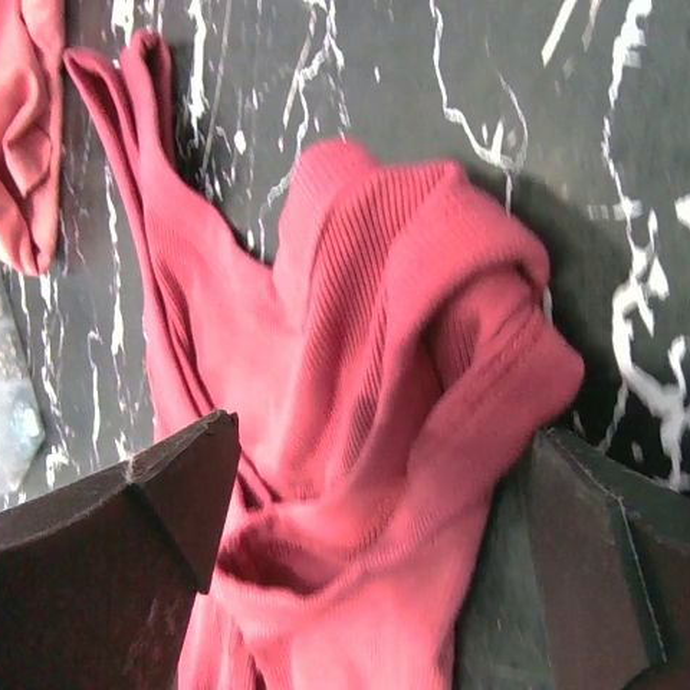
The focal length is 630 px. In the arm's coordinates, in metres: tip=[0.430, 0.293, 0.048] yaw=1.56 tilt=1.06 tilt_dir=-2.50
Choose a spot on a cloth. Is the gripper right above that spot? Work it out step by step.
Cloth: pixel (390, 365)
Where the gripper would land: (376, 424)
Offset right in the picture: about 0.006 m
Offset up in the picture: about 0.015 m
Picture right, in the arm's axes = (cos(yaw), sin(yaw)) = (cos(1.56), sin(1.56)) = (0.011, 1.000)
Picture up, in the arm's axes = (-sin(yaw), cos(yaw)) = (-1.000, 0.011)
Move = offset right * picture right + offset up * picture up = 0.006 * (0.011, 1.000) + 0.015 * (-1.000, 0.011) = (-0.015, 0.006) m
New position = tip + move = (0.430, 0.293) + (-0.015, 0.006) = (0.415, 0.299) m
Distance to move = sqrt((-0.015)^2 + 0.006^2) = 0.016 m
Lined up (within 0.02 m)? 0.016 < 0.02, so yes
